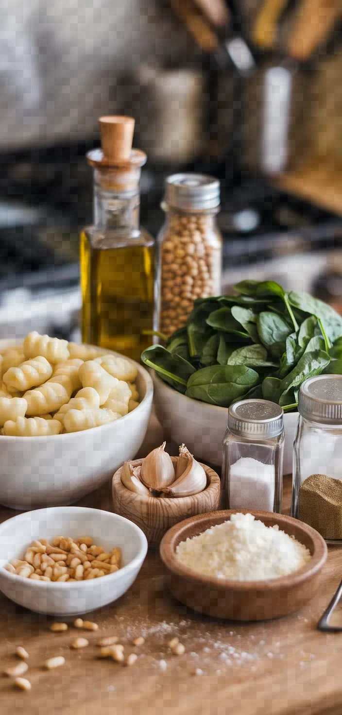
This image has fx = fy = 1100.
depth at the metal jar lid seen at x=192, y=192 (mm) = 914
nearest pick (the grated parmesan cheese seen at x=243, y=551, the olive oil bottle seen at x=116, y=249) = grated parmesan cheese
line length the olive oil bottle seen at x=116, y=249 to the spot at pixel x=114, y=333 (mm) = 71
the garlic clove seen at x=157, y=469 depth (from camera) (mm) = 760
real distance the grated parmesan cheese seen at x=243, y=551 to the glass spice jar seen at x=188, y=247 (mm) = 312
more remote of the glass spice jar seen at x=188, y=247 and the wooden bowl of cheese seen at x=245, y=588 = glass spice jar
